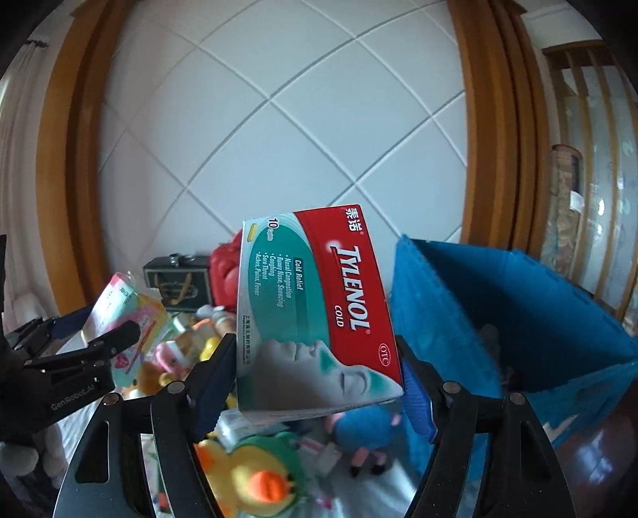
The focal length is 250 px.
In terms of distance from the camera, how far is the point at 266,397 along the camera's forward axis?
0.279 ft

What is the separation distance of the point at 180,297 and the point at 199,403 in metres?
0.808

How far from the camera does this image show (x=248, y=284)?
11.3cm

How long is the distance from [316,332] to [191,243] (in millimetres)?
851

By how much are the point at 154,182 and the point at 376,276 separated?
0.922 meters

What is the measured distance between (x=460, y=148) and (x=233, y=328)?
993 millimetres

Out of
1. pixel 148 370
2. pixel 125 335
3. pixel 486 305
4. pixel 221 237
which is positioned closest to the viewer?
pixel 125 335

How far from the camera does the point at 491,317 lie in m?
0.640

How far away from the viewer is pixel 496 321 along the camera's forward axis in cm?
61.0

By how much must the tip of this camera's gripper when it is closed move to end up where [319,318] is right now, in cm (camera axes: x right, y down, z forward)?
(0.1, -1.7, -2.7)

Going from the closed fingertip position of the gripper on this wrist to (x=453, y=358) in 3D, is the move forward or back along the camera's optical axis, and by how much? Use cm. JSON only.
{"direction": "forward", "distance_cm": 10.4}

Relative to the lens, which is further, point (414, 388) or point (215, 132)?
point (215, 132)

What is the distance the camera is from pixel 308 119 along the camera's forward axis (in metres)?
0.694

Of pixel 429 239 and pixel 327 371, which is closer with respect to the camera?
pixel 327 371

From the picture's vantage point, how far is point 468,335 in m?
0.223

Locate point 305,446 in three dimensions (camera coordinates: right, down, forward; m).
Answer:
(-0.016, 0.281, 0.326)

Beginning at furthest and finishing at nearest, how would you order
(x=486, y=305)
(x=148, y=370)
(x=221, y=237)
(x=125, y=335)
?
(x=221, y=237)
(x=486, y=305)
(x=148, y=370)
(x=125, y=335)

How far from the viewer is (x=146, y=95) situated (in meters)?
0.576

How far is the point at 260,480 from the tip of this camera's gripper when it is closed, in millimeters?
234

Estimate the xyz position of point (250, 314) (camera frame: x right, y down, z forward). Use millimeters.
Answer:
(-29, 19, 105)

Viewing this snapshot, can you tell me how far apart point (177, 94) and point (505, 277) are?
126.0 cm

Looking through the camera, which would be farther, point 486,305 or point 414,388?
point 486,305

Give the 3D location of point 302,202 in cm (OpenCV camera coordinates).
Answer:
(-4.2, -23.4, 79.7)

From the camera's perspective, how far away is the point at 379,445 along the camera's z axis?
0.317m

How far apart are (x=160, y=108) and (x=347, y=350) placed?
3.271 feet

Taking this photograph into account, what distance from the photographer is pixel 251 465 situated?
229 mm

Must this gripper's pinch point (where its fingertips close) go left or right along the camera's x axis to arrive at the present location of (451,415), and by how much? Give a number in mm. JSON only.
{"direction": "right", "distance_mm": 39}
